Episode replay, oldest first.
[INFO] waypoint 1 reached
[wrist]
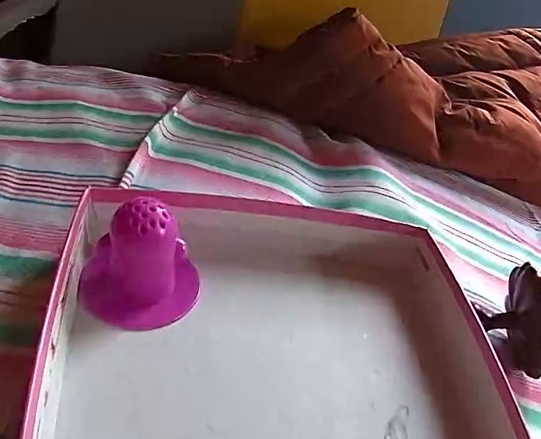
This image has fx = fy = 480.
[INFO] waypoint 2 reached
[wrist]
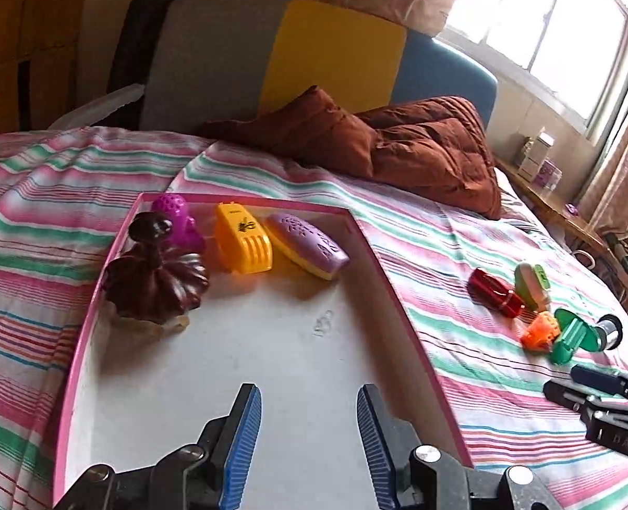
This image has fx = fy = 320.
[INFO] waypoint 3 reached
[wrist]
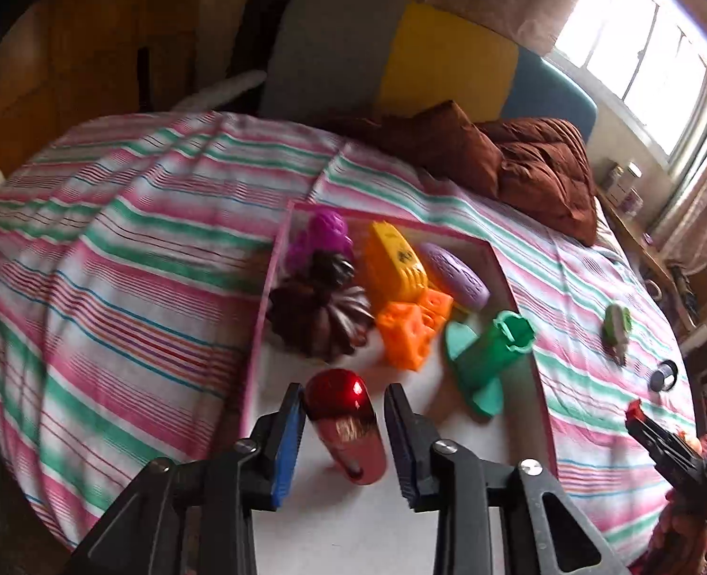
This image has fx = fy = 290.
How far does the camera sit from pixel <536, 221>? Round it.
41 centimeters
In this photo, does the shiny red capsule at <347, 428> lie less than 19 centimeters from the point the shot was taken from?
yes
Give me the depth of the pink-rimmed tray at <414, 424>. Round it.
9 centimeters
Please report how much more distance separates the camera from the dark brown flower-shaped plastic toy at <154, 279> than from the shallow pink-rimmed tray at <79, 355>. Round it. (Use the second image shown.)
4 centimeters
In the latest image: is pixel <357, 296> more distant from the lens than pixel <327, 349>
yes
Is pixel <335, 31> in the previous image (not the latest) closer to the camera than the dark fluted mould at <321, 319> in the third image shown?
no
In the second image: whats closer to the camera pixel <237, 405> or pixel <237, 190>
pixel <237, 405>
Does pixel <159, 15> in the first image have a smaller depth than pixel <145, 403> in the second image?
no
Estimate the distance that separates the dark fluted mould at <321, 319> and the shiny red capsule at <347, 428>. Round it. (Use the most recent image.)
7 centimeters
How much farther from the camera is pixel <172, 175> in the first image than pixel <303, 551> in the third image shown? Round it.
20 centimeters
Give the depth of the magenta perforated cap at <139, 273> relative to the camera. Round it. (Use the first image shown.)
20 centimeters
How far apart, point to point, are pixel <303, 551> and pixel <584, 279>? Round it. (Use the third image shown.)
49 centimeters
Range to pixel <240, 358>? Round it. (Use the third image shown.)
16 centimeters
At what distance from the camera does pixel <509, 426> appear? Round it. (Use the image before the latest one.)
18 centimeters
